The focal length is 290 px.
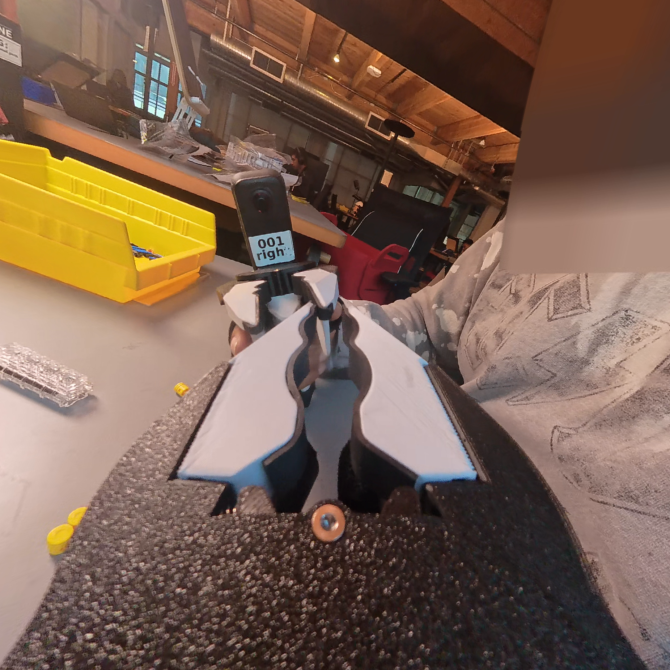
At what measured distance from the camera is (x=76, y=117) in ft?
2.33

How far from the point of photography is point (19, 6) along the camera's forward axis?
121.81 inches

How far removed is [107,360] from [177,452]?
0.869ft

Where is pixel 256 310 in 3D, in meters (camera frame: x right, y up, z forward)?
(-0.042, 0.013, 0.154)

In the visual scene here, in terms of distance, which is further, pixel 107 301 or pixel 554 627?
pixel 107 301

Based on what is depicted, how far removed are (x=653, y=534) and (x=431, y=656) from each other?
19.3 centimetres

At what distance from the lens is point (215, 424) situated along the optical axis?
0.245ft

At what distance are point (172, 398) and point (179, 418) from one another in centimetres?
21.2

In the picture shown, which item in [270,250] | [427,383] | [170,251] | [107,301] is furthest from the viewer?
[170,251]

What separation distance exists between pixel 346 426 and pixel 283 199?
232mm

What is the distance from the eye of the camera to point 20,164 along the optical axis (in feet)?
1.42

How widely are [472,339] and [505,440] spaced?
0.891 ft

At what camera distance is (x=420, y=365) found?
0.10 meters

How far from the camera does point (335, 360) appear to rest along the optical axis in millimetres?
377

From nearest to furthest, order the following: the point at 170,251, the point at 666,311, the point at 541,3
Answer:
the point at 666,311, the point at 170,251, the point at 541,3

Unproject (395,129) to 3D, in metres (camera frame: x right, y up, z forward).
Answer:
(0.782, 2.691, 3.849)

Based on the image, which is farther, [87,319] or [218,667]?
[87,319]

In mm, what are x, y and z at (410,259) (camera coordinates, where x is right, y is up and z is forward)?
(346, 345, 1344)

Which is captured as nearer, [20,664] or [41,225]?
[20,664]

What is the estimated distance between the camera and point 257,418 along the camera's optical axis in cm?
7.6

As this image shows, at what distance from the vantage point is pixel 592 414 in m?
0.19

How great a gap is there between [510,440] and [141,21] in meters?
6.39

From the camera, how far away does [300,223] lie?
25.54 inches
